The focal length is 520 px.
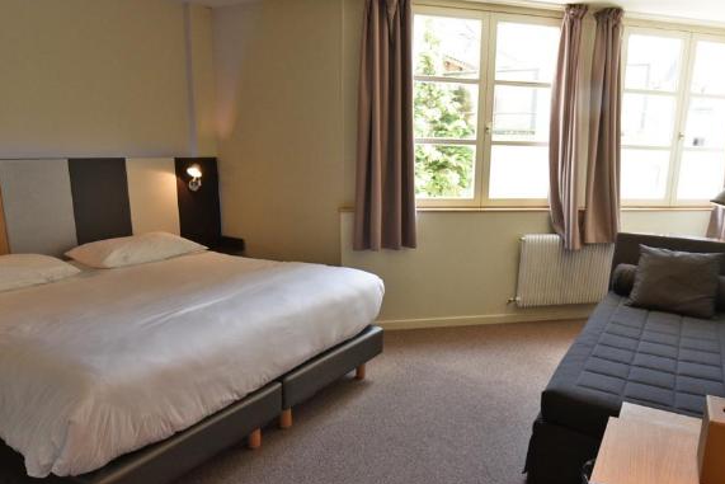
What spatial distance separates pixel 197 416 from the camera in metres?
2.13

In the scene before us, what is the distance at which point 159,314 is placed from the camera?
2.52 meters

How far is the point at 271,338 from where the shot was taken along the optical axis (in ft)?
8.08

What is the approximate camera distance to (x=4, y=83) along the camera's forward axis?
333 cm

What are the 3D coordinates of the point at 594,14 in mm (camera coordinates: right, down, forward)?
(1799, -1736, 3840)

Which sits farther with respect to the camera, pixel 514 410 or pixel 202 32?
pixel 202 32

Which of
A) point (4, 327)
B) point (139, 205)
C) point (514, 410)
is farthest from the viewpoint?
point (139, 205)

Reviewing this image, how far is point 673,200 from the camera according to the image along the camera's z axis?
14.2 ft

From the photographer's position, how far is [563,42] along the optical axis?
383cm

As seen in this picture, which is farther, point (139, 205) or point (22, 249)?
point (139, 205)

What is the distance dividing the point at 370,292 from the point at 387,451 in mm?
970

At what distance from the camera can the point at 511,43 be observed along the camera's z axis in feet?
13.1

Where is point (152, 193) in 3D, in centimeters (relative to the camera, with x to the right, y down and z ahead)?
(-158, -36, 413)

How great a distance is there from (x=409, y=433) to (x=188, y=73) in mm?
3342

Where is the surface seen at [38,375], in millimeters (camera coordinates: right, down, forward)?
(-1138, 478, 1939)

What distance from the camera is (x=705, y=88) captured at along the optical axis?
4207mm

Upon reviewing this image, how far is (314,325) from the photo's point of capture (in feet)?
8.89

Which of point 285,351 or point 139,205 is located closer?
point 285,351

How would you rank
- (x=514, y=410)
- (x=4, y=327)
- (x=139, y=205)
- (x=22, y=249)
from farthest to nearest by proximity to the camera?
(x=139, y=205) > (x=22, y=249) > (x=514, y=410) > (x=4, y=327)

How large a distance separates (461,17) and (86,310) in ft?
10.4

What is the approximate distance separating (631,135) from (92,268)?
424cm

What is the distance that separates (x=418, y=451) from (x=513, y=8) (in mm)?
3251

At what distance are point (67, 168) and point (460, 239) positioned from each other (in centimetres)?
281
